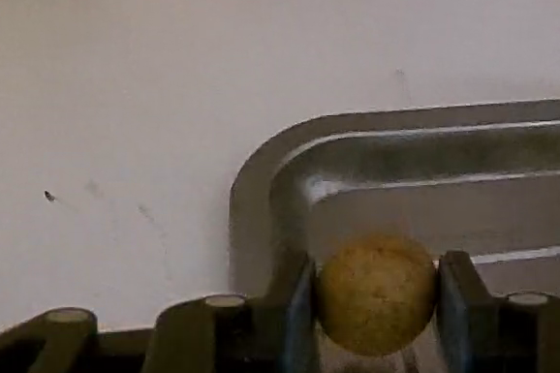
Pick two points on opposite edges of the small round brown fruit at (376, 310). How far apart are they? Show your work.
Physical span ≈ 2.4 cm
Edge pixels: (376, 235), (376, 356)
Span in the image = 356 − 235 = 121 px
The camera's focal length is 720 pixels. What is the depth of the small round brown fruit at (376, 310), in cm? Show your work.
Distance = focal length × physical span ÷ span in the image = 720 × 2.4 ÷ 121 = 14.3 cm
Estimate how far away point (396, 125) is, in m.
0.232
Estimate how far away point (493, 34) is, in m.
0.317
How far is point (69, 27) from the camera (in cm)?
28.4
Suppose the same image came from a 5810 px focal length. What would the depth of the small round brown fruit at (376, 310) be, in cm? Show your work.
Distance = focal length × physical span ÷ span in the image = 5810 × 2.4 ÷ 121 = 115.2 cm
